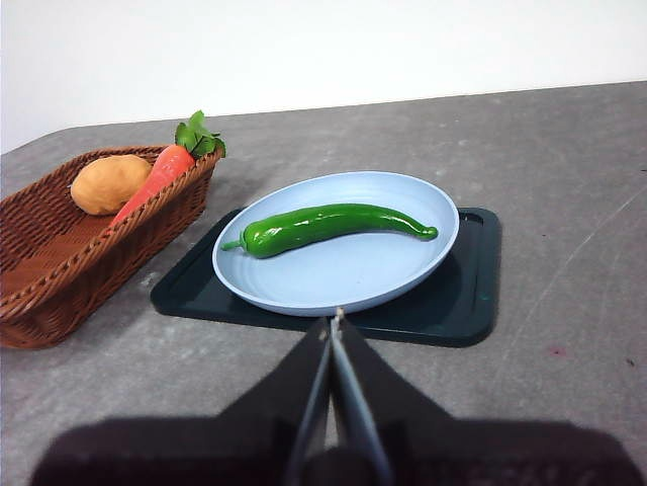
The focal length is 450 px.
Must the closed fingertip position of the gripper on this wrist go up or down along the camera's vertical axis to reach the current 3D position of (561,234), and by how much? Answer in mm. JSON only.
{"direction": "up", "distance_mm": 35}

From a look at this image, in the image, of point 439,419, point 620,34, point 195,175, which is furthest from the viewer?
point 620,34

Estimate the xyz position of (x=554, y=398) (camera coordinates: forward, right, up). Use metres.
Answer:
(0.240, 0.116, -0.082)

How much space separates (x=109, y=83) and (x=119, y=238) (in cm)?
65.8

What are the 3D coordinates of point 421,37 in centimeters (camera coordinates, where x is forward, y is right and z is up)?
(67.5, 13.2, 30.0)

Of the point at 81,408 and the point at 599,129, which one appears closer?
the point at 81,408

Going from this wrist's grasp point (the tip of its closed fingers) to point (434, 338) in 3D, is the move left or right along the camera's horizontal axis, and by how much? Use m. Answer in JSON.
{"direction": "right", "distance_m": 0.063}

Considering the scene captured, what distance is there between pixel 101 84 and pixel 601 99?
0.851 metres

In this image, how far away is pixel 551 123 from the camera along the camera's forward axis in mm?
547

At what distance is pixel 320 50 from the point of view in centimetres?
72.8

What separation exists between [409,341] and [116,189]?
0.348 meters

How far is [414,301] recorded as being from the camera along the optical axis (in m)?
0.315

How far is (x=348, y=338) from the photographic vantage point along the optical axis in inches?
4.43

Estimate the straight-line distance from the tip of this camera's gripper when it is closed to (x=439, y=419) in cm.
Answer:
5.3

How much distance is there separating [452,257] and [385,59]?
1.517ft

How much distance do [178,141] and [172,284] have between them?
0.552 feet

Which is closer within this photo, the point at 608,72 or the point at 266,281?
the point at 266,281

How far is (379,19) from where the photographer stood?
2.220 ft

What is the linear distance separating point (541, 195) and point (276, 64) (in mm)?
518

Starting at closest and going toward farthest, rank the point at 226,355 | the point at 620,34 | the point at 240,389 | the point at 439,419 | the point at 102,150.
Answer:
the point at 439,419, the point at 240,389, the point at 226,355, the point at 102,150, the point at 620,34

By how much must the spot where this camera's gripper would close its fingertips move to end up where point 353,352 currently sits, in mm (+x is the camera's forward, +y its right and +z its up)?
(-19, 4, 4)

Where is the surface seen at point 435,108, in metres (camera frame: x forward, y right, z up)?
(0.671, 0.152, 0.195)

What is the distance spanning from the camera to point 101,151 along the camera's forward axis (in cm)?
52.9

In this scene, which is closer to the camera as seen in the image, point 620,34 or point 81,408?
point 81,408

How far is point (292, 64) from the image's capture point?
75.5 centimetres

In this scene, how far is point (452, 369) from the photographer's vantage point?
26.6cm

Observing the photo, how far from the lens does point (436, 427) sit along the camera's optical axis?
0.057 metres
